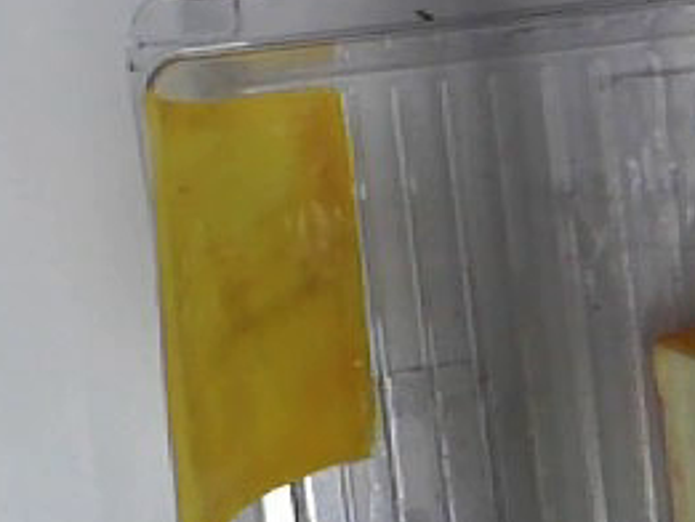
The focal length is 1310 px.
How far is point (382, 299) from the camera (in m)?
0.288
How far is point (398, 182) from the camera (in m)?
0.286
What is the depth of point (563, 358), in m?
0.289
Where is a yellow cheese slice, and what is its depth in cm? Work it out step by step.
Position in the image: (262, 296)
Edges: (248, 98), (277, 485)
Size in the image = √((277 - 248)² + (485 - 98)²) = 388 px
Real size ≈ 8.0 cm
Distance from the camera = focal length · real size / size in the image = 1310 · 8.0 / 388 = 27.0 cm
